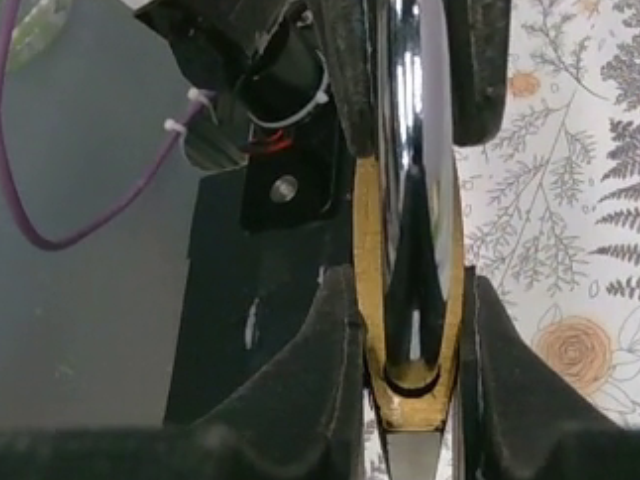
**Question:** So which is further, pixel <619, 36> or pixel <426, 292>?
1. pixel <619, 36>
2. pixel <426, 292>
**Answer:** 1

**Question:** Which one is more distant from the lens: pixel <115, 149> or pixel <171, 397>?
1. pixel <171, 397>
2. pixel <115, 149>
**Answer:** 2

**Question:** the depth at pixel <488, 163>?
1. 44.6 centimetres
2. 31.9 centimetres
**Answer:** 1

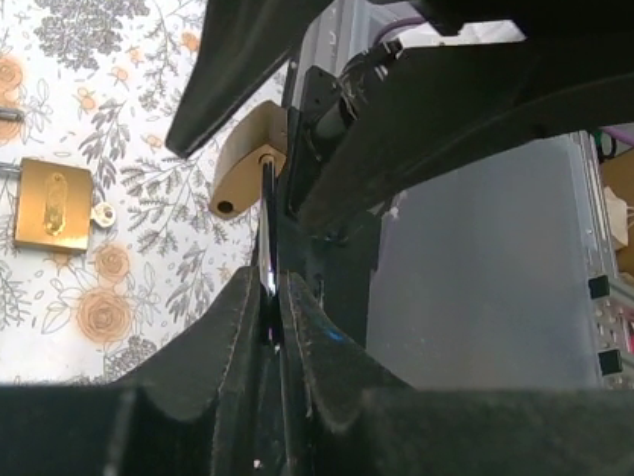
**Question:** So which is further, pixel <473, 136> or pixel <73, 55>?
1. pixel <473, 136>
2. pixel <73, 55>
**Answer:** 2

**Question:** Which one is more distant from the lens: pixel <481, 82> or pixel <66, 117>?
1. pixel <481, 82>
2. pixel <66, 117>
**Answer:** 2

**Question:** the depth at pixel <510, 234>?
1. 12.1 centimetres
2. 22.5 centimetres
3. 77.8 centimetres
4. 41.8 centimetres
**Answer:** 3

